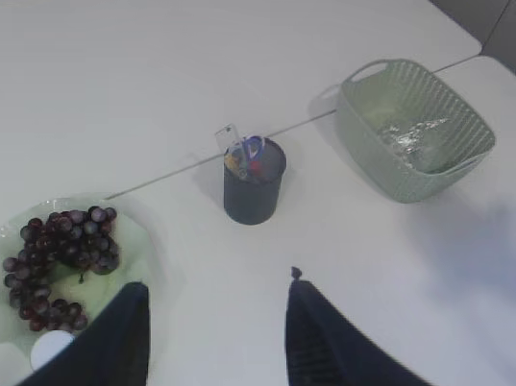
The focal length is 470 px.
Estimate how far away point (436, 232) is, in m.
0.67
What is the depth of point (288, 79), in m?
0.85
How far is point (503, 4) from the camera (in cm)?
107.0
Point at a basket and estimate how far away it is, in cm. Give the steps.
Pixel: (407, 130)
Endpoints: (363, 170), (447, 86)
Span in pixels = sqrt((447 - 363)**2 + (170 - 86)**2) = 119 px
Physical span ~ 17.5 cm
Depth = focal length * physical span / span in pixels = 470 * 17.5 / 119 = 69.1 cm
